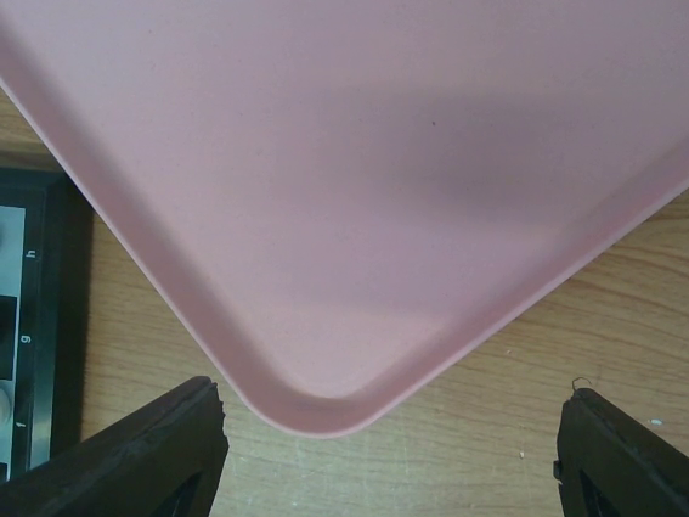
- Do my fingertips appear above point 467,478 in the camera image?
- Yes.
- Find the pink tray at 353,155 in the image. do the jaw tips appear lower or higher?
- The jaw tips are lower in the image.
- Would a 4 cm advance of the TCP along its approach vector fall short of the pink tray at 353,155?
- yes
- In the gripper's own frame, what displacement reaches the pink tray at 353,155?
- Go 1.6 cm left, 2.5 cm up and 9.9 cm forward.
